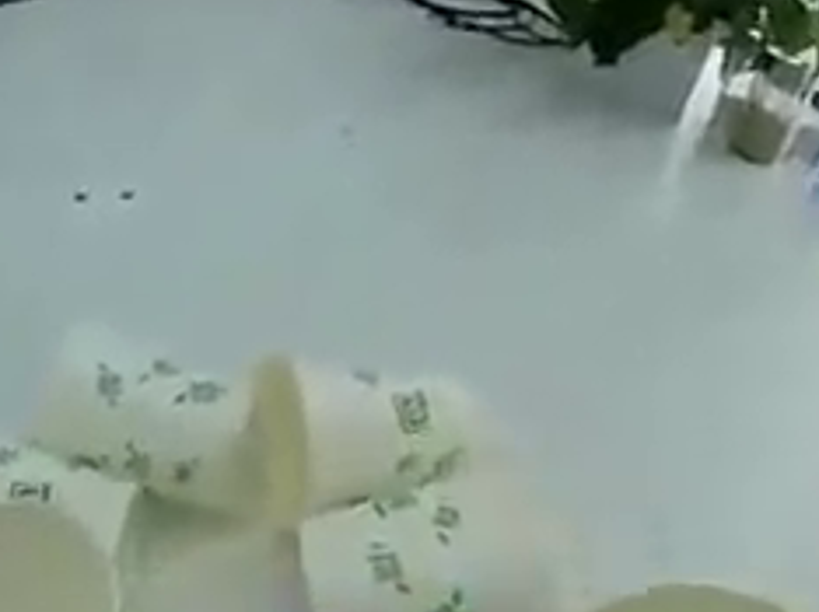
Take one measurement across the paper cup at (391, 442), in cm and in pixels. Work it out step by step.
Actual size ≈ 8.7 cm
Opposite edges: (257, 442), (470, 442)
Apparent size = 470 - 257 = 213 px
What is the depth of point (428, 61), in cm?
77.3
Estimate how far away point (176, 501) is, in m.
0.27
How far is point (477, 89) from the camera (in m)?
0.73
